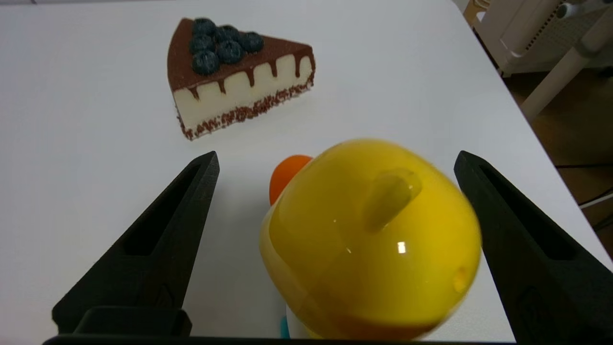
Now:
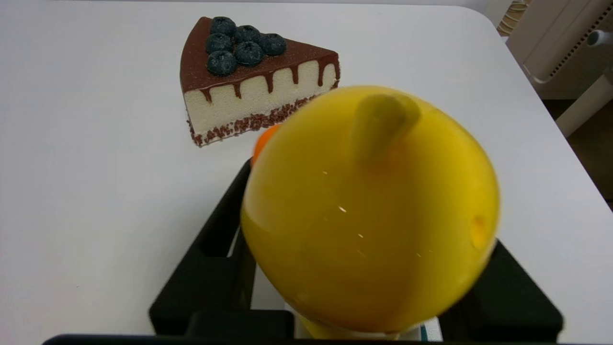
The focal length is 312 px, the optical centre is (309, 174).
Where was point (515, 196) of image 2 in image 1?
hidden
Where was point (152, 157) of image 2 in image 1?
[147, 152]
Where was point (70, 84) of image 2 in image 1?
[61, 88]
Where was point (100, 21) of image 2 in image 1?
[82, 23]
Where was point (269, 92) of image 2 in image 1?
[251, 86]
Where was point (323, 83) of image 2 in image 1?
[300, 74]
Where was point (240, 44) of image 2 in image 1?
[221, 44]
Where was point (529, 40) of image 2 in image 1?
[505, 14]
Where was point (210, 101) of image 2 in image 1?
[197, 98]
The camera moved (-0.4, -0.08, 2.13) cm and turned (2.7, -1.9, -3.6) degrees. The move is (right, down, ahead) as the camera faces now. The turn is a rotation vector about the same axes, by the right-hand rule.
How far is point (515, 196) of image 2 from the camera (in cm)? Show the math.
Match in image 1: hidden, so can't triangulate
Estimated depth ≈ 19.2 cm
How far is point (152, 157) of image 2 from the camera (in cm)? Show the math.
Match in image 1: (147, 152)
Lens distortion: small
With the camera's turn undone = (147, 152) rotated by (-2.7, 1.9, 3.6) degrees = (162, 157)
Parallax in x = 162 - 152 = 10 px
Pixels from centre = 162 - 309 = -147 px
Depth = (focal length * move right - pixels from centre * move ahead) / parallax = (312 * (-0.4) - (-147) * 2.13) / 10 = (-124.8 - (-313.11)) / 10 = 188.31 / 10 = 18.8 cm
